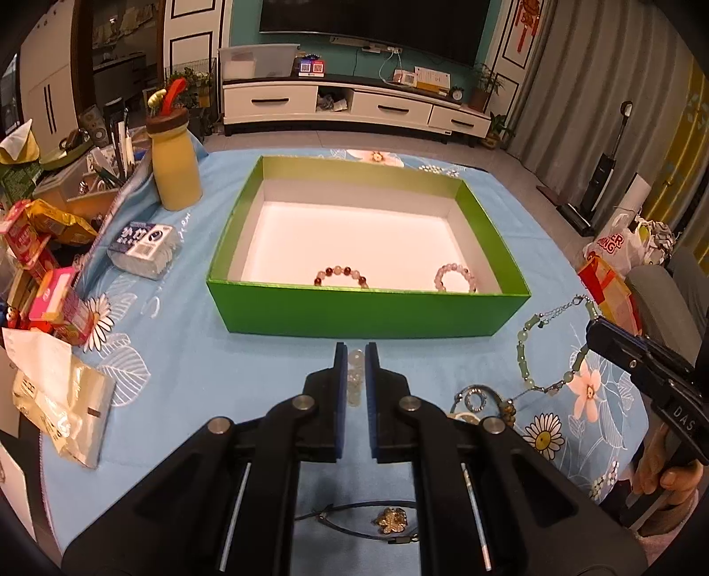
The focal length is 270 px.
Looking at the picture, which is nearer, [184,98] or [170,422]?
[170,422]

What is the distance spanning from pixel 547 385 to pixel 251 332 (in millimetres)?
317

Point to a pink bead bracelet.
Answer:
(456, 277)

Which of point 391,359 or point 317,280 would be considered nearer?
point 391,359

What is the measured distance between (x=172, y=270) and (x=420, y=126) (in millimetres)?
2005

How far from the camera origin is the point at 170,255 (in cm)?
26.2

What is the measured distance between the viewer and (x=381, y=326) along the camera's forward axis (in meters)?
0.228

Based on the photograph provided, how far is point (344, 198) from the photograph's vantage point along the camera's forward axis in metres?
0.356

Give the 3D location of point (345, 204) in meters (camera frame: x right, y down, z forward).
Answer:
(-0.013, -0.105, 0.364)

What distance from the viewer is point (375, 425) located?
7.2 cm

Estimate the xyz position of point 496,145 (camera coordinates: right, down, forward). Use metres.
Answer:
(1.431, -1.360, 2.222)

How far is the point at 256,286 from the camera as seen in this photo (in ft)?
0.579

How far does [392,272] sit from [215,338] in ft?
0.646

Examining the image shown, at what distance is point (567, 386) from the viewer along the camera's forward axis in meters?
0.234

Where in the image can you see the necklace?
[527, 354]

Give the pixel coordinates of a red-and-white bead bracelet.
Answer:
(340,274)

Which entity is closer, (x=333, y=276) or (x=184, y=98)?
(x=333, y=276)

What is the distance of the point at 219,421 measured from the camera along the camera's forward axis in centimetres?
6.7

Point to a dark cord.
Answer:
[390, 520]

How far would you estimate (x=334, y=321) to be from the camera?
216 millimetres

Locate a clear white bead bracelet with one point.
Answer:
(355, 381)

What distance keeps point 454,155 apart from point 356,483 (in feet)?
6.892

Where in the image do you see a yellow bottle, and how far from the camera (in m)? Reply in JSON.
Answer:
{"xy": [174, 163], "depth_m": 0.278}
